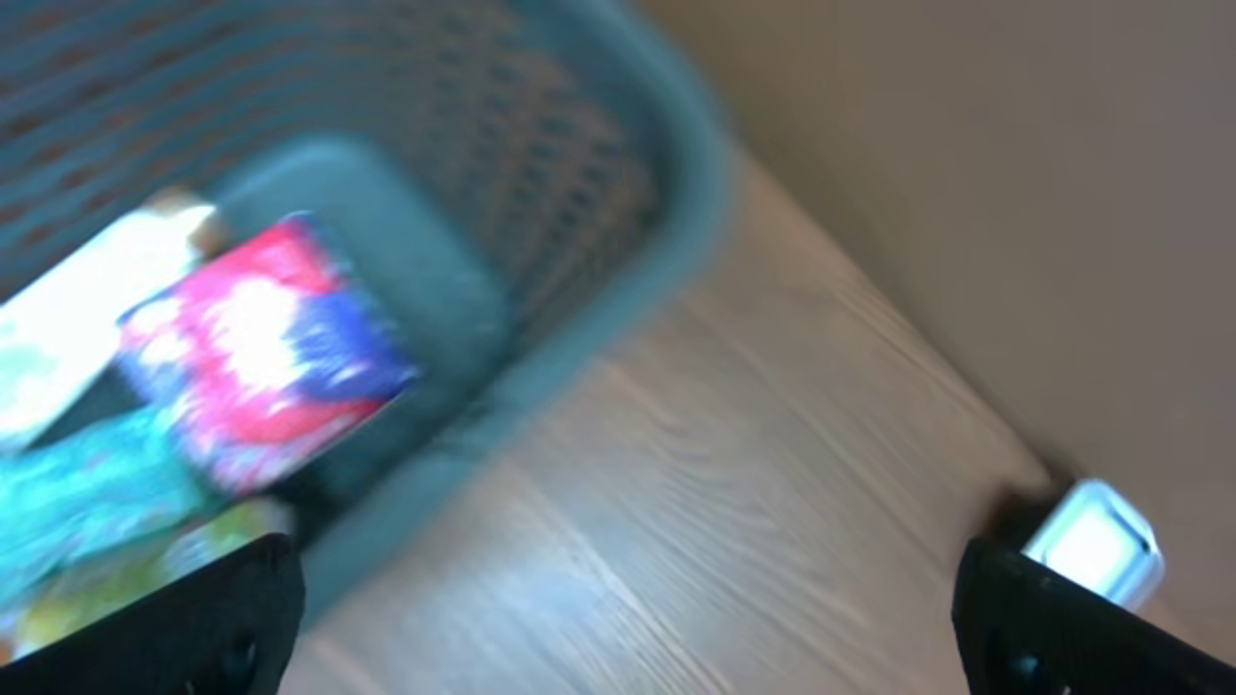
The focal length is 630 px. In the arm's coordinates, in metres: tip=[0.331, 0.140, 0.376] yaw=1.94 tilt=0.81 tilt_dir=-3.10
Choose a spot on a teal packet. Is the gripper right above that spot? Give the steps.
Teal packet: at (87, 491)
Going straight down, the gripper lands at: (444, 547)
Offset right in the picture ≈ -0.198 m
Offset up in the picture ≈ 0.027 m
Picture right, in the arm's axes = (cos(yaw), sin(yaw)) = (cos(1.94), sin(1.94)) = (-0.361, 0.933)
Picture up, in the arm's axes = (-sin(yaw), cos(yaw)) = (-0.933, -0.361)
Move = offset right × picture right + offset up × picture up = -0.198 × (-0.361, 0.933) + 0.027 × (-0.933, -0.361) = (0.046, -0.194) m
Target = tip + move = (0.331, 0.140) + (0.046, -0.194) = (0.377, -0.054) m
Length of the move = √(0.046² + (-0.194)²) = 0.199 m
Lined up (within 0.02 m)? 0.199 ≥ 0.02, so no
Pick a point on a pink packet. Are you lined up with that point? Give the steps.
Pink packet: at (261, 358)
Going straight down, the gripper lands at: (444, 547)
Offset right in the picture ≈ -0.118 m
Offset up in the picture ≈ 0.103 m
Picture right, in the arm's axes = (cos(yaw), sin(yaw)) = (cos(1.94), sin(1.94)) = (-0.361, 0.933)
Picture up, in the arm's axes = (-sin(yaw), cos(yaw)) = (-0.933, -0.361)
Move = offset right × picture right + offset up × picture up = -0.118 × (-0.361, 0.933) + 0.103 × (-0.933, -0.361) = (-0.054, -0.147) m
Target = tip + move = (0.331, 0.140) + (-0.054, -0.147) = (0.277, -0.007) m
Length of the move = √((-0.054)² + (-0.147)²) = 0.157 m
Lined up (within 0.02 m)? 0.157 ≥ 0.02, so no
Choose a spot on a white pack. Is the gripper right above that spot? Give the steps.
White pack: at (80, 317)
Going straight down, the gripper lands at: (444, 547)
Offset right in the picture ≈ -0.225 m
Offset up in the picture ≈ 0.128 m
Picture right, in the arm's axes = (cos(yaw), sin(yaw)) = (cos(1.94), sin(1.94)) = (-0.361, 0.933)
Picture up, in the arm's axes = (-sin(yaw), cos(yaw)) = (-0.933, -0.361)
Move = offset right × picture right + offset up × picture up = -0.225 × (-0.361, 0.933) + 0.128 × (-0.933, -0.361) = (-0.038, -0.256) m
Target = tip + move = (0.331, 0.140) + (-0.038, -0.256) = (0.293, -0.116) m
Length of the move = √((-0.038)² + (-0.256)²) = 0.259 m
Lined up (within 0.02 m)? 0.259 ≥ 0.02, so no
